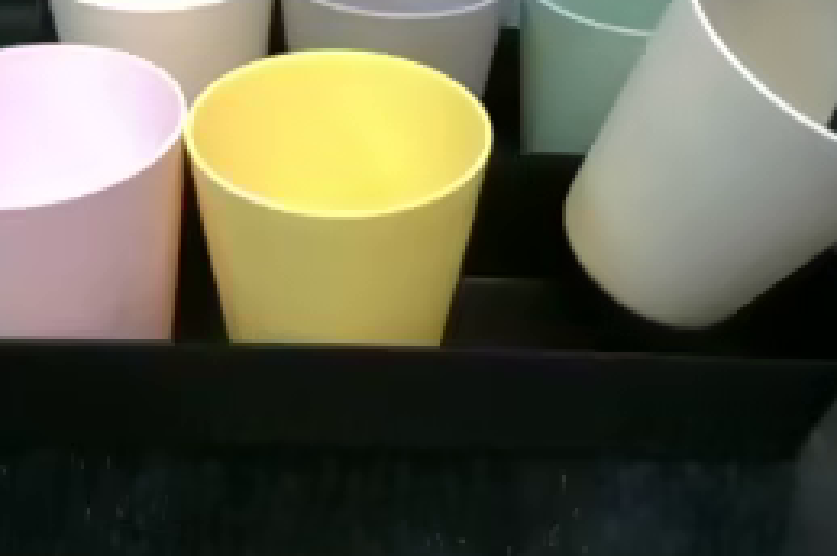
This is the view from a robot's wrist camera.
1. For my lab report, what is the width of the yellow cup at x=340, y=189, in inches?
Somewhere near 2.6 in.
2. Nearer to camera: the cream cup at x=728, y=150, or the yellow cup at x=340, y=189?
The closer one is the cream cup.
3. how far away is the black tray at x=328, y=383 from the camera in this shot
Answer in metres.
It's 0.260 m away.
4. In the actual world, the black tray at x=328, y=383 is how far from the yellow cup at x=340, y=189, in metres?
Best guess: 0.062 m.
